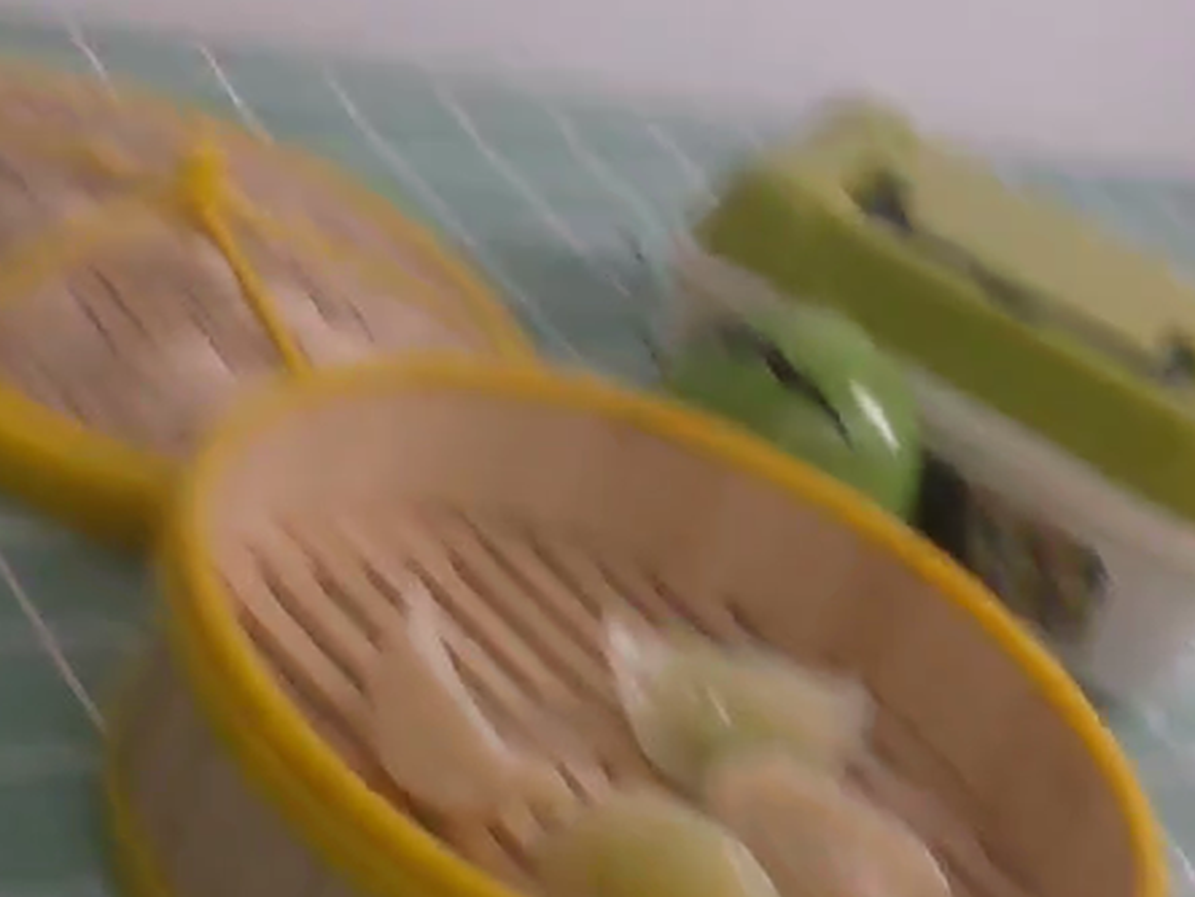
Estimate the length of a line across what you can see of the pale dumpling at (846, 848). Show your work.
True size ~ 3.0 cm
Edge pixels: (781, 894), (891, 817)
Apparent size = sqrt((891 - 781)**2 + (894 - 817)**2) = 134 px
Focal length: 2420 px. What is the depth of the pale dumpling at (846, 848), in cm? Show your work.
Depth = focal length * true size / apparent size = 2420 * 3.0 / 134 = 54.2 cm
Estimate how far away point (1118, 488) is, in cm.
67.4
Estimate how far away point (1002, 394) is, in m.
0.681
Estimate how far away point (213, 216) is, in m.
0.657
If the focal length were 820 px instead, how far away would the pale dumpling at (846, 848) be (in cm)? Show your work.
Depth = focal length * true size / apparent size = 820 * 3.0 / 134 = 18.4 cm
